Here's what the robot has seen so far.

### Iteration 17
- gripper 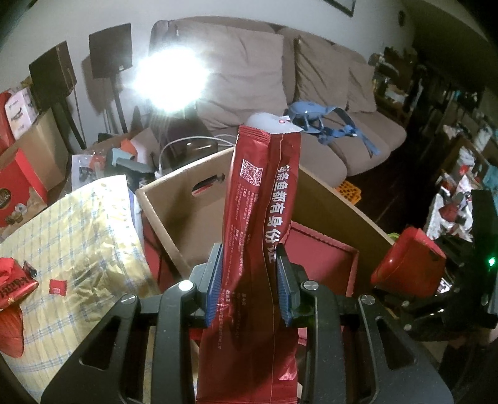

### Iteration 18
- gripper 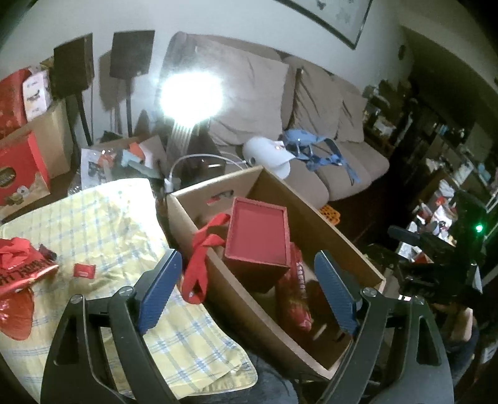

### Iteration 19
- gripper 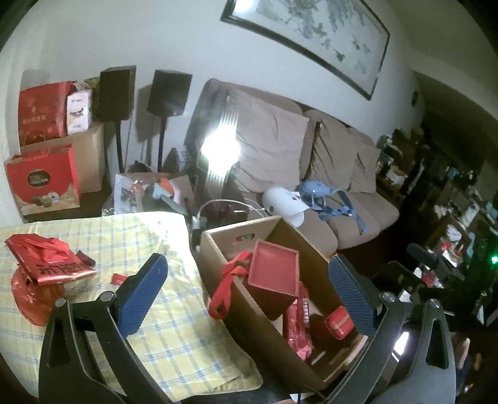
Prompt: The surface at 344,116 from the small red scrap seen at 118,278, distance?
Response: 1937 millimeters.

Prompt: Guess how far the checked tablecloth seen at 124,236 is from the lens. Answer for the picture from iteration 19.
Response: 342 millimeters.

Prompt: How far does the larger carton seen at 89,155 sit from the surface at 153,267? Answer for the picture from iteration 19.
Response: 742 millimeters.

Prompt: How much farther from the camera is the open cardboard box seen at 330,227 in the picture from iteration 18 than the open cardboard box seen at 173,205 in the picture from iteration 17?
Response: 56 millimeters.

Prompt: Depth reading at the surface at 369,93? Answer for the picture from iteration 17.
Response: 1223 millimeters.

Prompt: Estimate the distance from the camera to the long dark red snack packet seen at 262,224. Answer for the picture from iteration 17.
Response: 117 millimeters.

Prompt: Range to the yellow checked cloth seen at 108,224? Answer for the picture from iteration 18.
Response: 266 millimeters.

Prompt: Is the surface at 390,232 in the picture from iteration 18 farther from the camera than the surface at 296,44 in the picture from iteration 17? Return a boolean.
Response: False

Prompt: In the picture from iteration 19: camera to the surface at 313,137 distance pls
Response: 1214 millimeters.

